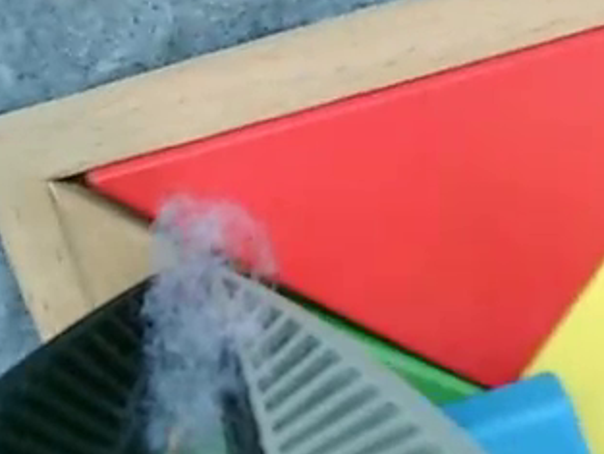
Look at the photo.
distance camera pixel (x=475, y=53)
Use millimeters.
114 millimeters.
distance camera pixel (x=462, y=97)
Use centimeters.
11.5 centimeters.
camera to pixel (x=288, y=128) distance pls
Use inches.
4.6 inches.
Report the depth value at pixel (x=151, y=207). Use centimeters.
11.9 centimeters.
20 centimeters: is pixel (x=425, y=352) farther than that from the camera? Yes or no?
No.
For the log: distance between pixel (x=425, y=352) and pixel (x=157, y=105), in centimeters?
5.2 centimeters.
